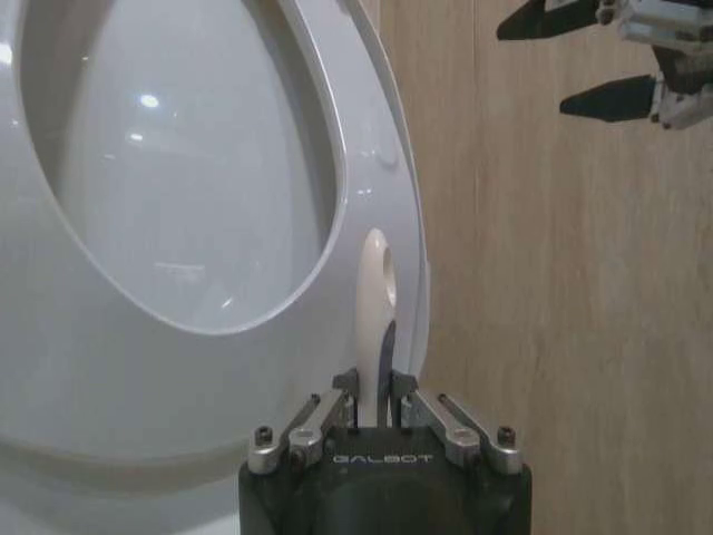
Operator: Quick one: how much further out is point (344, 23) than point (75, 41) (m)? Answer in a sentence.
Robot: Point (344, 23) sits 0.133 m further back.
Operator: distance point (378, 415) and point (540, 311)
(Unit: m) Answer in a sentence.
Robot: The distance is about 0.438 m.
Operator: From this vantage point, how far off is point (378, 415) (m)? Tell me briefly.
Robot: Approximately 0.180 m.
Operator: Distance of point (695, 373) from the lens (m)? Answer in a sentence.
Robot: That's 0.399 m.
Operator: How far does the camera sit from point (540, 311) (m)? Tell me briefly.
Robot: About 0.533 m.
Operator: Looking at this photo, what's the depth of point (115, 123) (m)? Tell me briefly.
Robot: Approximately 0.259 m.
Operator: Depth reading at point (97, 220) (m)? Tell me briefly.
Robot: About 0.239 m.
